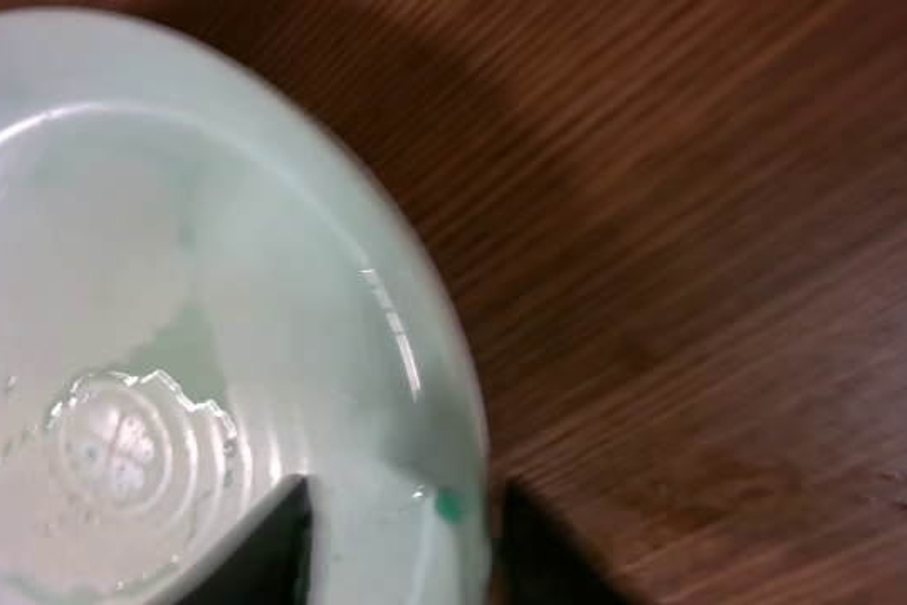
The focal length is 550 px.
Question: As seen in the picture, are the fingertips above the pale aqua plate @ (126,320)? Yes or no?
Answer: no

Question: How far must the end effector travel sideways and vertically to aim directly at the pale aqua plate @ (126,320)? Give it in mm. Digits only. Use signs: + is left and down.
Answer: [66, -14]

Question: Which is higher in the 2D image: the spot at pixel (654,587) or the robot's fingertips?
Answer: the robot's fingertips

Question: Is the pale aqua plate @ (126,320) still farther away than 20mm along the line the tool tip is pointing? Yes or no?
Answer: yes

